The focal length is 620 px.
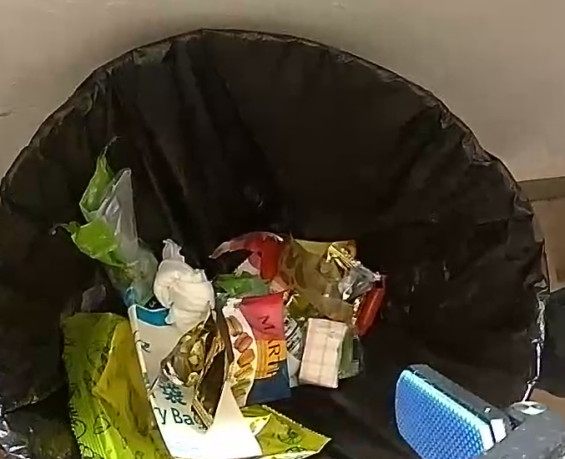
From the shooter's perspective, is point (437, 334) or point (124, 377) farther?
point (437, 334)

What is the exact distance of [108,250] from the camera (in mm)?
338

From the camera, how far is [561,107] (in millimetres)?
542

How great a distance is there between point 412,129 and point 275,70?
3.48 inches

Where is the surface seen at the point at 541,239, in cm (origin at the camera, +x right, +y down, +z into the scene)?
(14.9, 0.6, 33.7)

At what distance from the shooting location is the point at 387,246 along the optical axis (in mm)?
430

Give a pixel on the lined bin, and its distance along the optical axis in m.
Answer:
[479,196], 0.357 m

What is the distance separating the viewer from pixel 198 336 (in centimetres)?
35.3

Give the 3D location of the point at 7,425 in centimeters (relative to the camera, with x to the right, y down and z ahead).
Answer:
(-11.3, 8.3, 23.4)

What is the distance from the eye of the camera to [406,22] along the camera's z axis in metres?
0.370

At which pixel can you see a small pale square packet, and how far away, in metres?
[325, 355], 0.402 metres

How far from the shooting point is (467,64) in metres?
0.436

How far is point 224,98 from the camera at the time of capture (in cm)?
34.7

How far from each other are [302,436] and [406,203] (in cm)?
15.9

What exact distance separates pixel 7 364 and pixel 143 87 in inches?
6.17

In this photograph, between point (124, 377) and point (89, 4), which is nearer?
point (89, 4)

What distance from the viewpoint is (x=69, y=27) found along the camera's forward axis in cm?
31.0

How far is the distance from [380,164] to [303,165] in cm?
5.1
